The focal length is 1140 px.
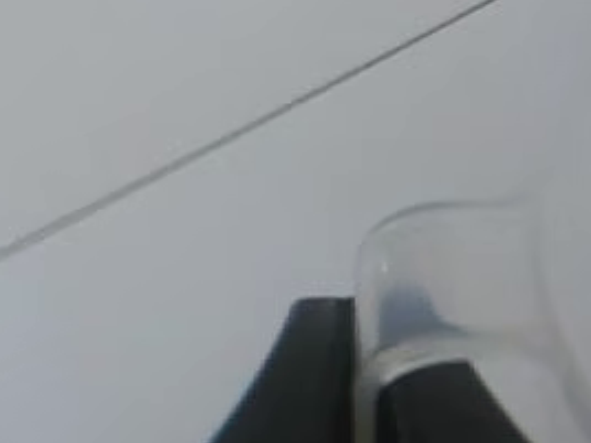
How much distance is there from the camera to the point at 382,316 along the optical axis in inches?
4.51

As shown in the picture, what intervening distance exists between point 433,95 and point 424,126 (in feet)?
0.046

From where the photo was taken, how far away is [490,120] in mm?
481

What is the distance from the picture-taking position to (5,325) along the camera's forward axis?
0.497 metres

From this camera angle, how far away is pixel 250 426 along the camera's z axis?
9.5cm

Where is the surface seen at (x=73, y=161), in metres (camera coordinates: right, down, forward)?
(-0.094, -0.026, 0.497)

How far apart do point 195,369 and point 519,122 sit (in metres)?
0.171

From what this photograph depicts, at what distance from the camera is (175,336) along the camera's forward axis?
488 millimetres

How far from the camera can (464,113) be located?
1.586 ft

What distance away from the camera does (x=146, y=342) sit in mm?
489

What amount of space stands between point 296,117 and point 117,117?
77mm

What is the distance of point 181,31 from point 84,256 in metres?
0.105

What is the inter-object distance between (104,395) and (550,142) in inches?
8.41

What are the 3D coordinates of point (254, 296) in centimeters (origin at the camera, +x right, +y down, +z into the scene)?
(-1.7, 3.1, 48.6)

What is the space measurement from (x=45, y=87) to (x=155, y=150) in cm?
5.6

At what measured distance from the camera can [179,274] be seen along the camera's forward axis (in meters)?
0.491

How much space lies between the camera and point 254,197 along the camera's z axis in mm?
490

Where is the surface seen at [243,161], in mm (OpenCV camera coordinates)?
(-22, -26, 492)
